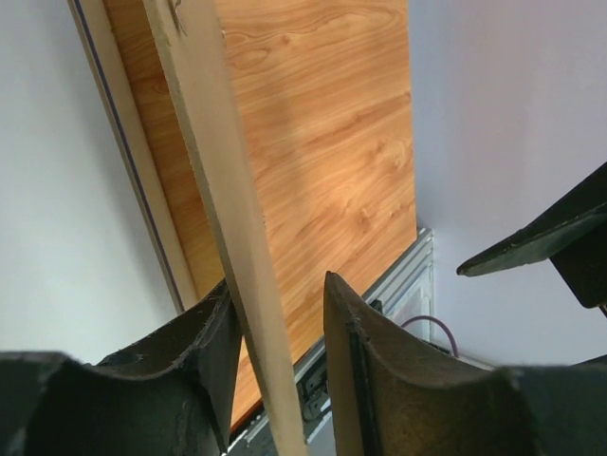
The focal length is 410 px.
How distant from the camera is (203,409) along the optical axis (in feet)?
0.234

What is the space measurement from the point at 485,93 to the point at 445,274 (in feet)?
1.184

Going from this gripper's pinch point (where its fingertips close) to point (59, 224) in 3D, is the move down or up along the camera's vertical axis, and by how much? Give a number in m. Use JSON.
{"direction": "up", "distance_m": 0.021}

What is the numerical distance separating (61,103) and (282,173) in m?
0.226

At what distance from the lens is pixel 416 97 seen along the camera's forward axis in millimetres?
692

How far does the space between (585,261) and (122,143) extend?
0.313 m

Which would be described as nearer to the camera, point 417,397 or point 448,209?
point 417,397

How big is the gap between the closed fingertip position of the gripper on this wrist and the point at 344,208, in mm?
405

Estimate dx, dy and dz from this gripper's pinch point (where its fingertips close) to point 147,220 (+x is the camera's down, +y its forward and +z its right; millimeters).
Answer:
(-25, 174, -118)

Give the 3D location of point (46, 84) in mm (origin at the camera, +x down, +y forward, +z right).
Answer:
(-92, 253, -164)

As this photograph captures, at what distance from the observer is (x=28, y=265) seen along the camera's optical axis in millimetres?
264

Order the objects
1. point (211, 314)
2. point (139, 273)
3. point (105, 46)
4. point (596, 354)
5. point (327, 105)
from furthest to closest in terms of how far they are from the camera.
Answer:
1. point (596, 354)
2. point (327, 105)
3. point (139, 273)
4. point (105, 46)
5. point (211, 314)

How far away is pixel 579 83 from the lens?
1.803 ft

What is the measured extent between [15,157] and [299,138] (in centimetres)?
27.5

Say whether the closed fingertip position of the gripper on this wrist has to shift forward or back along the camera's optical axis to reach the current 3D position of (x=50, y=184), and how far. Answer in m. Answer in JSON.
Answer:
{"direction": "forward", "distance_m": 0.117}

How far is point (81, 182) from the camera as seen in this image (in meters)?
0.281

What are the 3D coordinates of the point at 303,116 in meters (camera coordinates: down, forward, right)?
(-0.122, 0.449, -0.001)

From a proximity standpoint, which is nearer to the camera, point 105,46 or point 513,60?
point 105,46

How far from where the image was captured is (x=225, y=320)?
101mm

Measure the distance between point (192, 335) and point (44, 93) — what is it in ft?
0.803

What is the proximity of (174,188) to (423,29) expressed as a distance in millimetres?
494

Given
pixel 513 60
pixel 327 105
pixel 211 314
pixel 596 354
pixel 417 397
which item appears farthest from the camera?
pixel 596 354

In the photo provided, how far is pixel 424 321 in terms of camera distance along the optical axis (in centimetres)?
84.2

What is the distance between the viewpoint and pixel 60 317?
28.6 centimetres

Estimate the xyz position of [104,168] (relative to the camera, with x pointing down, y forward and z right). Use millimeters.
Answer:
(-43, 291, -144)

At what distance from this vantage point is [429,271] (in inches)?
32.56

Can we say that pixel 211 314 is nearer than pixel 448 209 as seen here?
Yes
